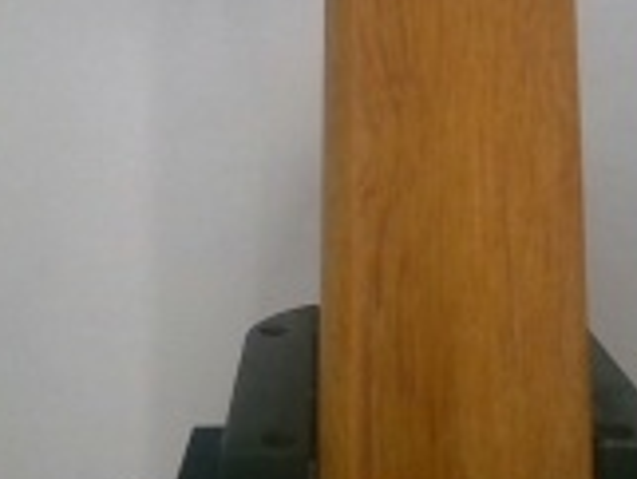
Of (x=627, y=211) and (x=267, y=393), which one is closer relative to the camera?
(x=267, y=393)

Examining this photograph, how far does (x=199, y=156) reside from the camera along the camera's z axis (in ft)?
0.718

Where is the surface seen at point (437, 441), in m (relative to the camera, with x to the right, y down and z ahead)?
(0.010, 0.017, 0.071)

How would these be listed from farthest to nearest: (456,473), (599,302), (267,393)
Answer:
(599,302) > (267,393) > (456,473)

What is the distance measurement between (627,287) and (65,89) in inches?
5.88

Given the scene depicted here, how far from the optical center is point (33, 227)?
0.728 ft

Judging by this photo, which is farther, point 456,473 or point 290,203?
point 290,203

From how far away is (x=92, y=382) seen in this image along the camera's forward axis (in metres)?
0.211

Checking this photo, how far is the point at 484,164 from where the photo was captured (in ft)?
0.250

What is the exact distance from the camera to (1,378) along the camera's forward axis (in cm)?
21.5

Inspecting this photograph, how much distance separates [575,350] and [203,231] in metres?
0.150

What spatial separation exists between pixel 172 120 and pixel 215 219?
29mm

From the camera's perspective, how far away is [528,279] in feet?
0.241

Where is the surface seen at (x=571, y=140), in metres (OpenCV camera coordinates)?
(0.022, -0.009, 0.077)

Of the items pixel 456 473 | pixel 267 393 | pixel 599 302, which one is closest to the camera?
pixel 456 473

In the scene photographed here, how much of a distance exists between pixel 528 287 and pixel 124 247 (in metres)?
0.158

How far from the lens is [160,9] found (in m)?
0.229

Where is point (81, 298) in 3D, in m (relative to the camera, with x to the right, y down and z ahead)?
(-0.059, 0.015, 0.216)

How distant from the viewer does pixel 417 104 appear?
78mm

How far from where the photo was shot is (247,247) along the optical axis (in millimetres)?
212

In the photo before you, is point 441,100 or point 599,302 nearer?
point 441,100

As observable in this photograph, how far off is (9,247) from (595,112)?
14.9 centimetres

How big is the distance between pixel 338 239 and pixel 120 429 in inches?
5.74
